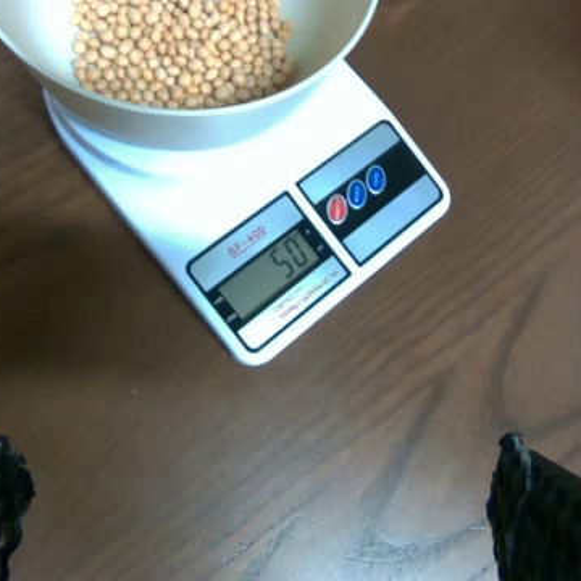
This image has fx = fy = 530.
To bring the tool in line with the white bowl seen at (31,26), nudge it left.
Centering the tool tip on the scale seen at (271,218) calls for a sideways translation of 0.4 cm to the right.
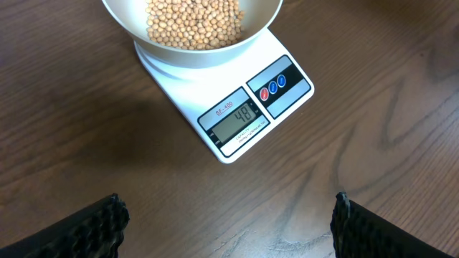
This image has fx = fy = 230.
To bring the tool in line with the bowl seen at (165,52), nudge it left.
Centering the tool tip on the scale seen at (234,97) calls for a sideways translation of 0.4 cm to the right.
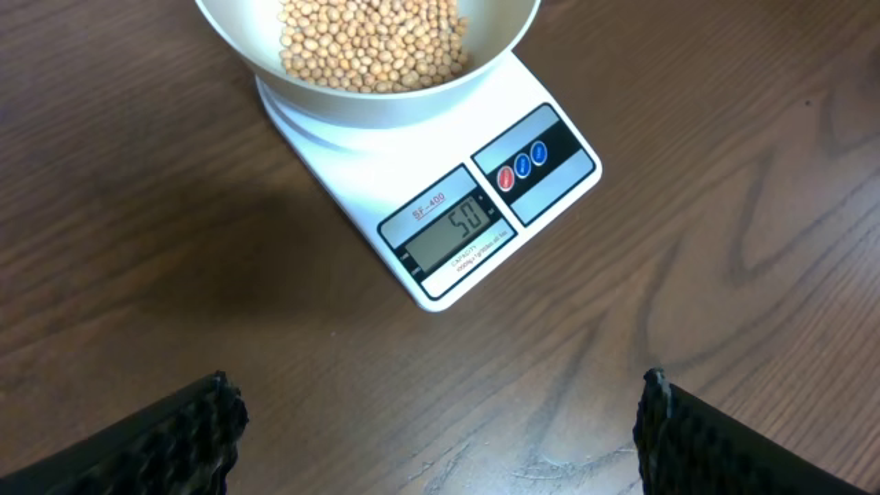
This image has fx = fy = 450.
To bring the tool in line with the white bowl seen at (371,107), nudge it left.
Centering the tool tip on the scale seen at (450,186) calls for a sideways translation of 0.4 cm to the right.
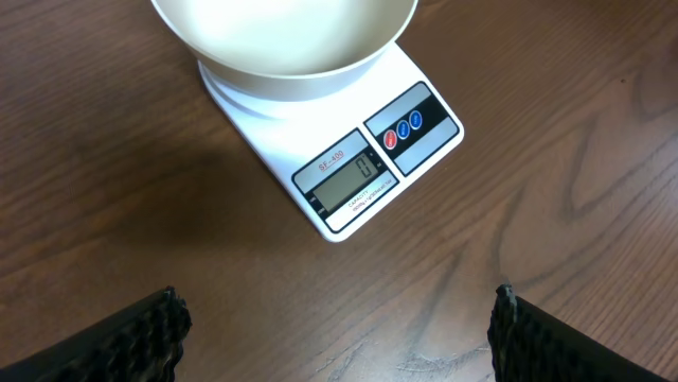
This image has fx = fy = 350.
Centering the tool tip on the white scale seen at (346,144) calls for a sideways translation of 0.4 cm to the right.
